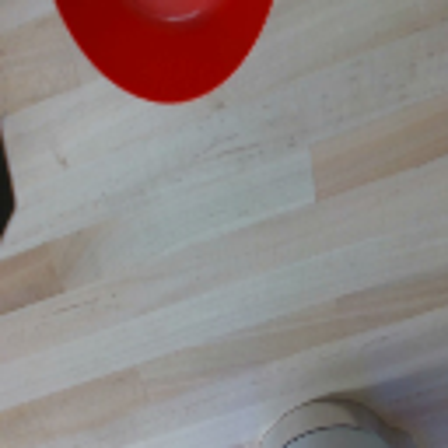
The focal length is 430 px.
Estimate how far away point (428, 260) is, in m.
0.32
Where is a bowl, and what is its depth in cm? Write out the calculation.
Pixel: (166, 43)
Edge pixels: (82, 50), (250, 50)
Apparent size = 250 - 82 = 168 px
Physical size ≈ 8.7 cm
Depth = focal length · physical size / apparent size = 430 · 8.7 / 168 = 22.3 cm
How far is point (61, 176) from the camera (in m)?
0.29
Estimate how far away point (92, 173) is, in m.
0.29
